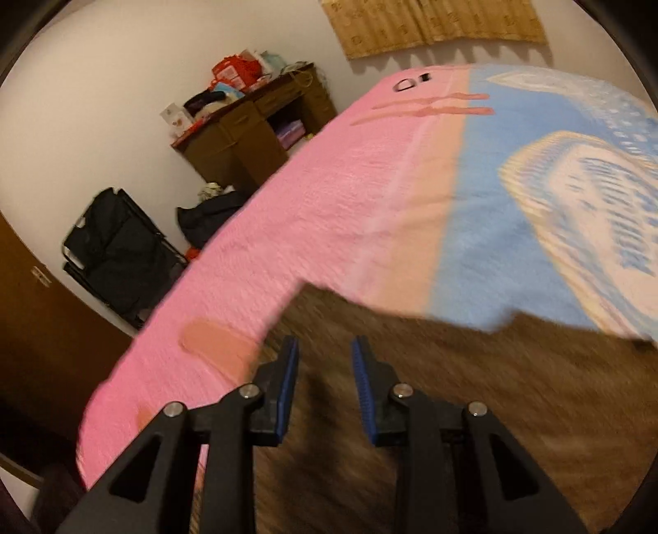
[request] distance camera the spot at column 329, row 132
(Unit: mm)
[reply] Looks like 439 mm.
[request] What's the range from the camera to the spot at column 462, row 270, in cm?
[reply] 14.8 cm from the camera.
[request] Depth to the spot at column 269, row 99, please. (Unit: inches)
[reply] That's 50.6 in.
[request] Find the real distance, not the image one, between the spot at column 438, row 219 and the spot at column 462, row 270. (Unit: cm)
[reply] 5.4 cm or so.
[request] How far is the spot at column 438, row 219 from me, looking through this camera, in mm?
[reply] Looks like 182 mm.
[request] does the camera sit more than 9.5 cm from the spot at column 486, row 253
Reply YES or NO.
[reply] YES
